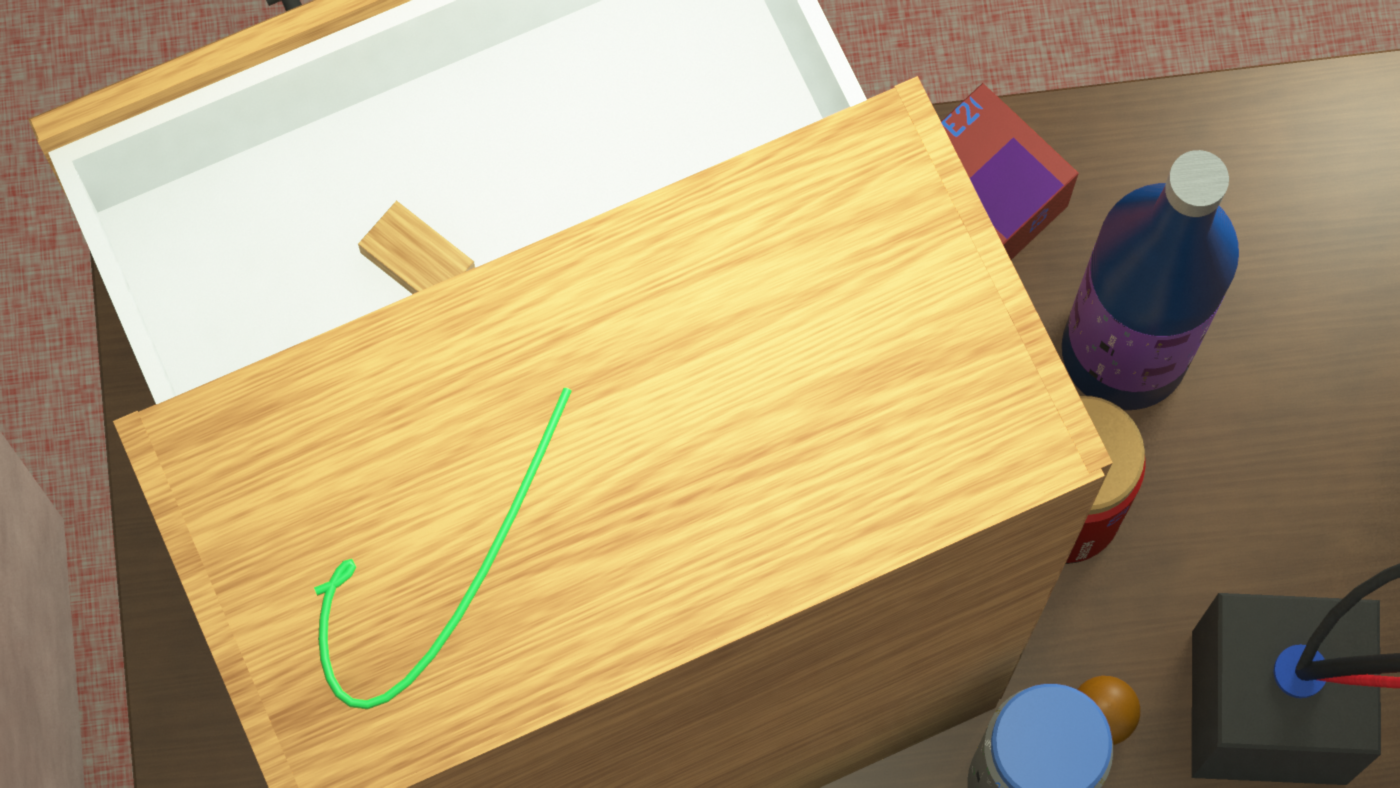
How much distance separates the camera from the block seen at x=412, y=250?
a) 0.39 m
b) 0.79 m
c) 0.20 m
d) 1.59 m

d

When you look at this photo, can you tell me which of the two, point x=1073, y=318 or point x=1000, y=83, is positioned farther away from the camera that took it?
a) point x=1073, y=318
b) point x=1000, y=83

b

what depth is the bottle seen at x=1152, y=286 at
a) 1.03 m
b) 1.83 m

b

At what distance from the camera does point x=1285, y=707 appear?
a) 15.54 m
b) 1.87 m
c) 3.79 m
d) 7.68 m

b

